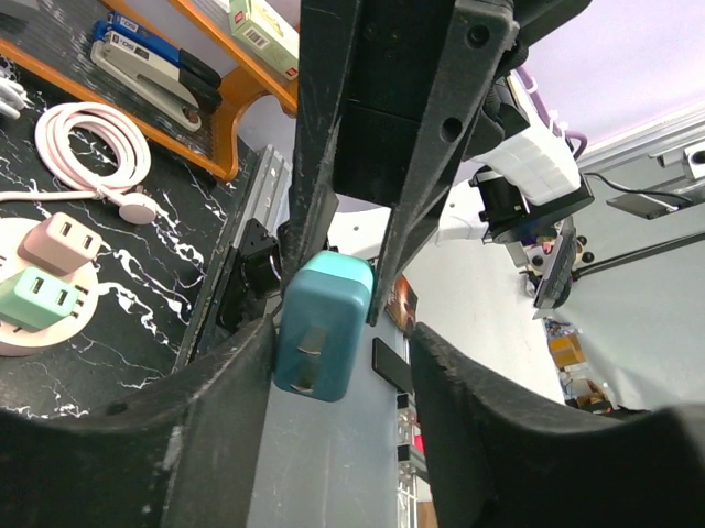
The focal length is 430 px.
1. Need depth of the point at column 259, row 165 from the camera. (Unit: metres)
The camera is 0.750 m from the point at column 259, row 165.
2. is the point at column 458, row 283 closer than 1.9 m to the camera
no
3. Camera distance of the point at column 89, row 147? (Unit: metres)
Around 0.462 m.
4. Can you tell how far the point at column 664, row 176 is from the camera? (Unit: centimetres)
It's roughly 74.4 cm from the lens.
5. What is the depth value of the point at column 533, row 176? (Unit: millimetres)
It's 418 mm away.
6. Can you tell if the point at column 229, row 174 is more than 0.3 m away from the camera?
yes
